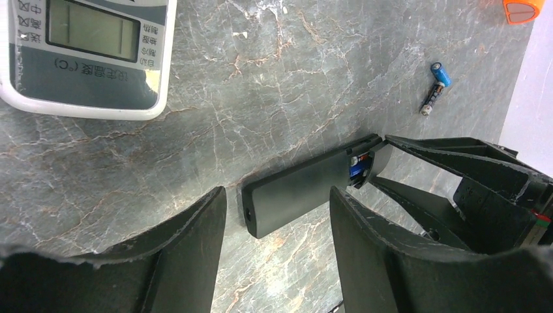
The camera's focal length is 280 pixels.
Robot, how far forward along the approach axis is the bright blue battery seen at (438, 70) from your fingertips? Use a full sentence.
The approach depth from the fingertips to the bright blue battery seen at (438, 70) is about 0.181 m.

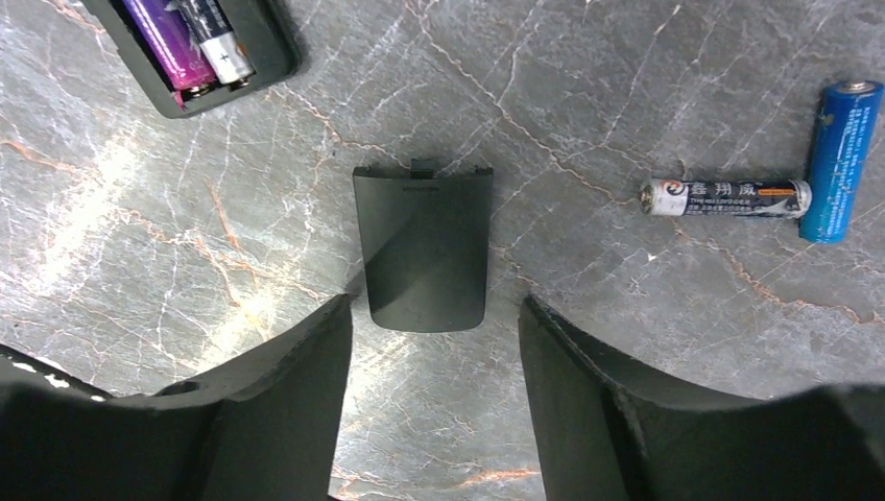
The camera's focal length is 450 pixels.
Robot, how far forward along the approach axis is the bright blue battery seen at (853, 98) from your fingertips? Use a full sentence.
The approach depth from the fingertips to the bright blue battery is about 0.011 m.

